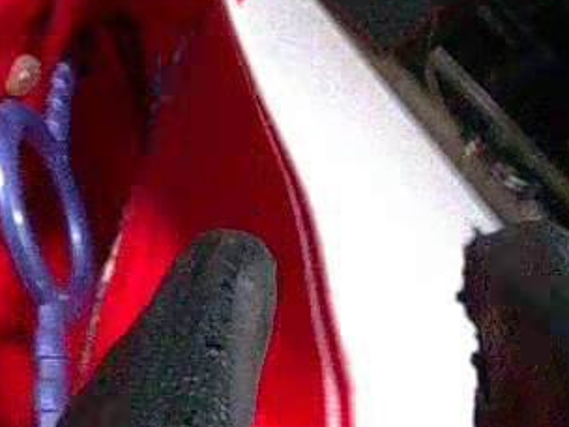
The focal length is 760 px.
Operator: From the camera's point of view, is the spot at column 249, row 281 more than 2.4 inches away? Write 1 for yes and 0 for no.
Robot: 1
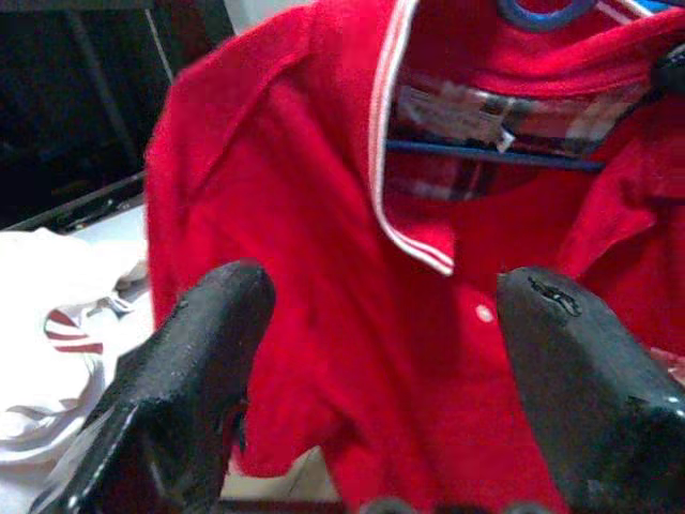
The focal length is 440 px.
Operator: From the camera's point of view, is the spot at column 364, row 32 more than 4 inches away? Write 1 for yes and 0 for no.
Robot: 1
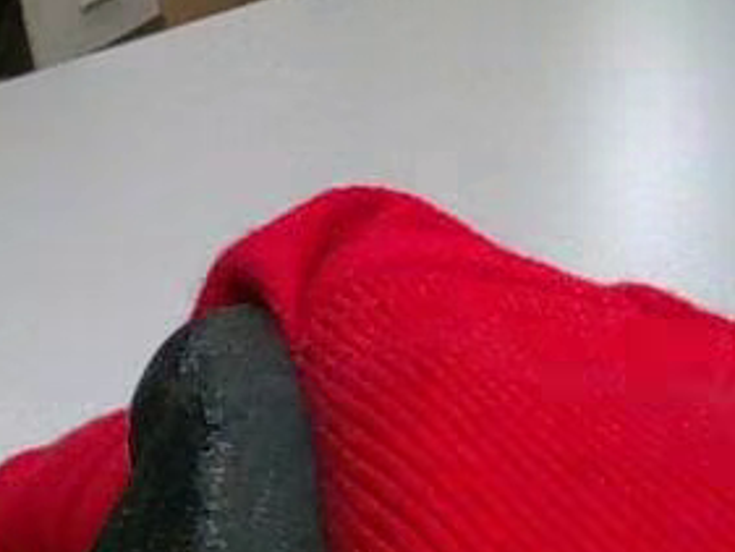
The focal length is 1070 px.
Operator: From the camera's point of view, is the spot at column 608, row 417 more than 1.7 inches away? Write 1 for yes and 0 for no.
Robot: 1
